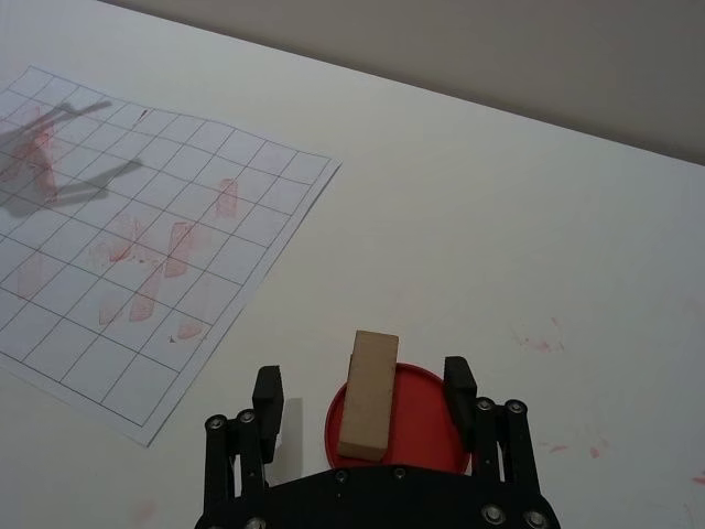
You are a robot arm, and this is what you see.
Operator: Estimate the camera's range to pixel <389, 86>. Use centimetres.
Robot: 34.3 centimetres from the camera.
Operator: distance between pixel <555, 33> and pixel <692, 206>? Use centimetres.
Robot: Roughly 14.2 centimetres in a straight line.
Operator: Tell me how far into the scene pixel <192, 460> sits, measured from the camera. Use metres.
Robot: Maybe 0.211 metres.
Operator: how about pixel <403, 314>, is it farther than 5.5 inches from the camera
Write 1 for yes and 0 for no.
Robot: 1
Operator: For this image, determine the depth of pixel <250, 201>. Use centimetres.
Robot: The depth is 29.4 centimetres.
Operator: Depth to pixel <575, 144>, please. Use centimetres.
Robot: Approximately 30.3 centimetres.
